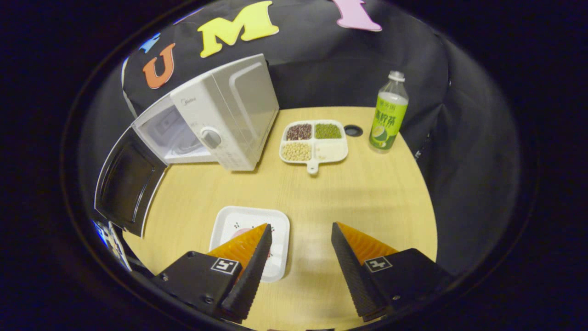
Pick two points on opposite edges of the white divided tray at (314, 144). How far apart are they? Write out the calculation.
Physical span ~ 16.4 cm
Opposite edges: (279, 149), (348, 145)
Span in the image = sqrt((348 - 279)**2 + (149 - 145)**2) = 69 px
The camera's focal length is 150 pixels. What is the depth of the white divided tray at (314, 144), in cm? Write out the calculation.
Depth = focal length * physical span / span in the image = 150 * 16.4 / 69 = 35.7 cm
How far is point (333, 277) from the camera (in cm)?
17.0
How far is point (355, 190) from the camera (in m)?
0.267
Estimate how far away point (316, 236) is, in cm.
22.6
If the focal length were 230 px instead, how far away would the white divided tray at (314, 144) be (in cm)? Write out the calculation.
Depth = focal length * physical span / span in the image = 230 * 16.4 / 69 = 54.7 cm
